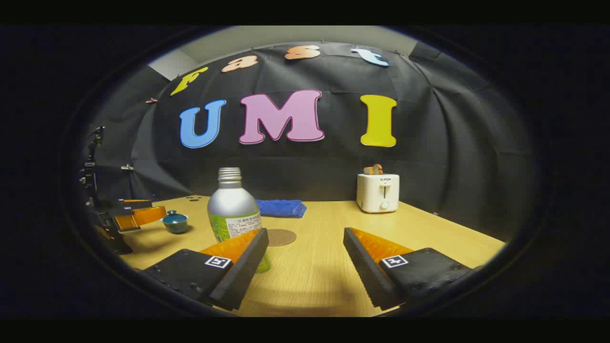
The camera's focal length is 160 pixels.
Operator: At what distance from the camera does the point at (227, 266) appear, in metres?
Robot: Estimated at 0.067 metres.
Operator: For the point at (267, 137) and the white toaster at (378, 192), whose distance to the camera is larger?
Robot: The more distant is the point at (267, 137).
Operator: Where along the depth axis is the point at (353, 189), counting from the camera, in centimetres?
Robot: 66.3 centimetres.
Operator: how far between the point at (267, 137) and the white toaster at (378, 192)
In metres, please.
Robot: 0.499 metres or so.
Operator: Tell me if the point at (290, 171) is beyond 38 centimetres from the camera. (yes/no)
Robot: Yes
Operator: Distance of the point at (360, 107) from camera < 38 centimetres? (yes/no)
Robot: No
